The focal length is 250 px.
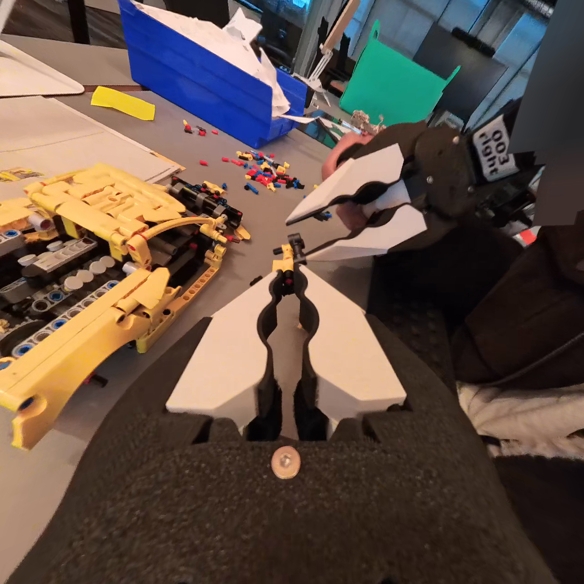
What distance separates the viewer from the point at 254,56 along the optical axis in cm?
45.7

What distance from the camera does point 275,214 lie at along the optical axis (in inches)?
13.63

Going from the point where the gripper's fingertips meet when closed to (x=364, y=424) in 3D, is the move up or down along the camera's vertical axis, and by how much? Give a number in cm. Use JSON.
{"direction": "down", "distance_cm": 4.7}

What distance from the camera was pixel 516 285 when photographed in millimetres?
252

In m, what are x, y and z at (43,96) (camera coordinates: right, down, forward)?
(-0.321, -0.252, 0.316)

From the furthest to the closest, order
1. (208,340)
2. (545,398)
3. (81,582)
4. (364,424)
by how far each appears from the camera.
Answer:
(545,398) > (208,340) > (364,424) > (81,582)

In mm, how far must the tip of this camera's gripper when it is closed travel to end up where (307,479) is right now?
117

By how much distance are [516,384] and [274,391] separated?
0.233 meters

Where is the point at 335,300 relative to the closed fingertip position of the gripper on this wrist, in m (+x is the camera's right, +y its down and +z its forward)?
(0.019, 0.018, -0.049)

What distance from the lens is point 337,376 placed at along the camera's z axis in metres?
0.072

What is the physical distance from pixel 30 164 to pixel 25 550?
298 millimetres

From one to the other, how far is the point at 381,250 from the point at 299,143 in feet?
1.740

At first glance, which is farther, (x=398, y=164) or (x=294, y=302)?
(x=294, y=302)

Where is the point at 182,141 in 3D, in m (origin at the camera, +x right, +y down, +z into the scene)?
(-0.171, -0.234, 0.380)

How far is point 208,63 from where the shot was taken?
395 millimetres

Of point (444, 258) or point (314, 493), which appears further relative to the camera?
point (444, 258)

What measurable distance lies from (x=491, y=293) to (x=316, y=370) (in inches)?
11.75

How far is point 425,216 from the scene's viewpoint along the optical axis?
0.192m

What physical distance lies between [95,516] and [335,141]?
2.857 ft

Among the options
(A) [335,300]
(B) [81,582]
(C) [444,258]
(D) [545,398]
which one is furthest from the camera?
(C) [444,258]

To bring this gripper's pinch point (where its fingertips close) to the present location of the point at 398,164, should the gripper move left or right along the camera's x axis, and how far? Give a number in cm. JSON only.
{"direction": "right", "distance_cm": 7.9}

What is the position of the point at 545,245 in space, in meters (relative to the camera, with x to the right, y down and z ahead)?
(0.253, -0.046, 0.245)

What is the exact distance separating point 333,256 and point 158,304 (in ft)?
0.400

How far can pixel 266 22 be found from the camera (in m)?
4.824

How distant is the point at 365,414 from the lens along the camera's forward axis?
63 mm

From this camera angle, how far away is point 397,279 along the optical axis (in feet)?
1.081

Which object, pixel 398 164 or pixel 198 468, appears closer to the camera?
pixel 198 468
